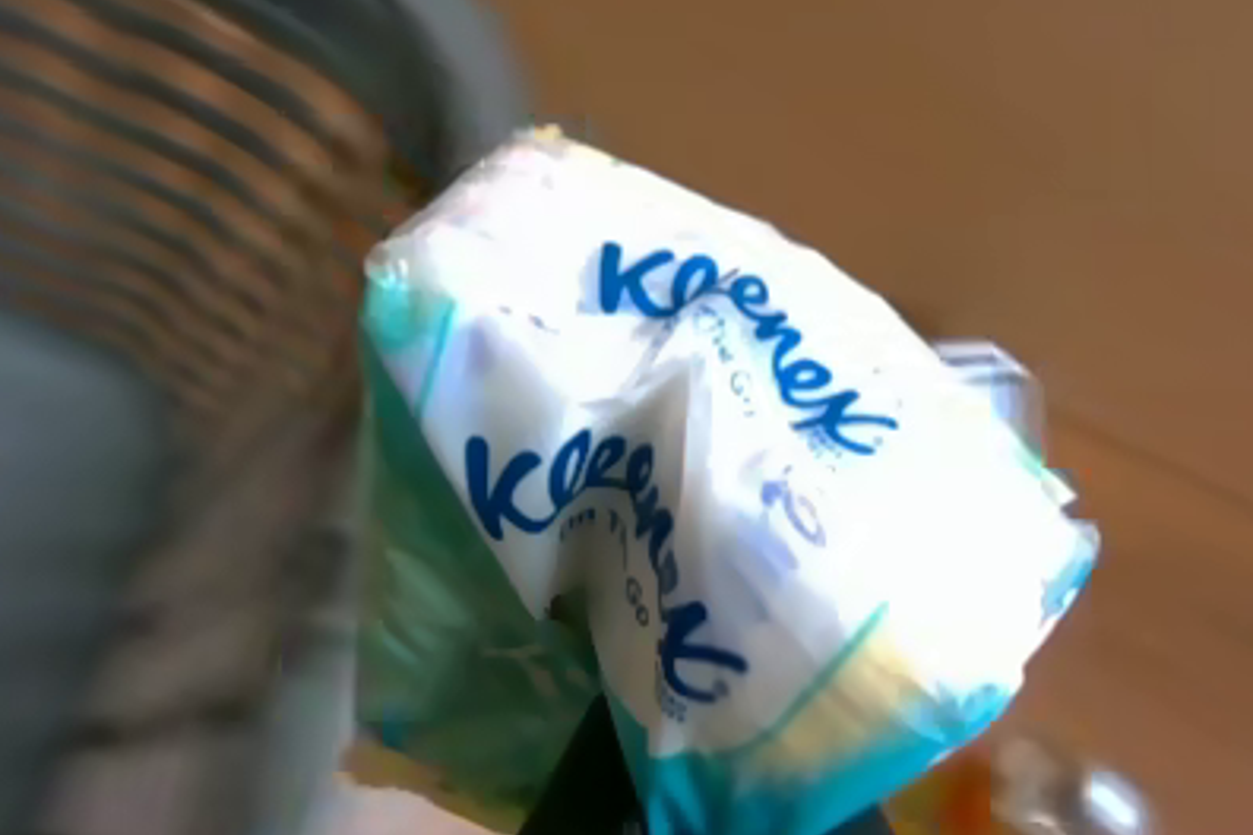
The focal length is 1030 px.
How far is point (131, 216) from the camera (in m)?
0.33
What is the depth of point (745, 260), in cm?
8.8
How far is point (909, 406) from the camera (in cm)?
7.8
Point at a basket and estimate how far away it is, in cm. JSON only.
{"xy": [58, 162], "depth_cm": 31.5}
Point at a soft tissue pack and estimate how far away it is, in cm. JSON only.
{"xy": [719, 555], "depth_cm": 6.9}
